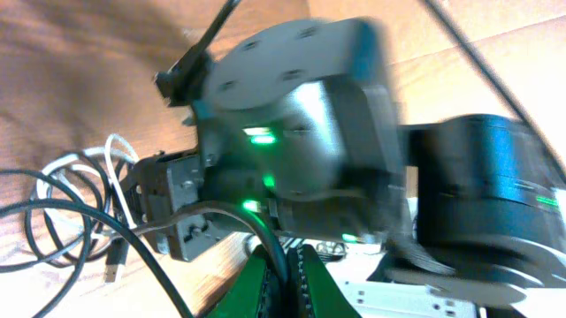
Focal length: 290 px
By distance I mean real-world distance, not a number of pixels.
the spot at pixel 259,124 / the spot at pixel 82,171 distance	314 millimeters
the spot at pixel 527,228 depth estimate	112 millimeters
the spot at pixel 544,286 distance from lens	124 millimeters
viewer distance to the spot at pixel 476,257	119 millimeters
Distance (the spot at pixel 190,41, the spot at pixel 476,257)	490 millimeters
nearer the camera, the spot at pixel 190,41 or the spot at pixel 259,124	the spot at pixel 259,124
